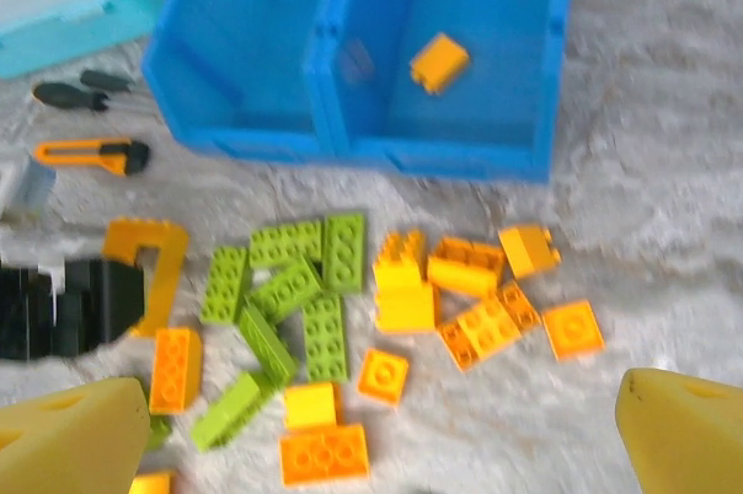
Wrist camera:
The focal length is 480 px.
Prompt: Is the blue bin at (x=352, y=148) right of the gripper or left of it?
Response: left

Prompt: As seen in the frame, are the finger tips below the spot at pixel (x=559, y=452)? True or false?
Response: false

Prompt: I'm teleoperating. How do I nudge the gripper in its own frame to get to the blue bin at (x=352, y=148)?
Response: left: 1.8 cm, then down: 3.5 cm, then forward: 27.1 cm

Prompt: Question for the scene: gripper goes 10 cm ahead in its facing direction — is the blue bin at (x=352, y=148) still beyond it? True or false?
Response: true

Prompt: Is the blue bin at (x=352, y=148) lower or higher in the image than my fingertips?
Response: higher

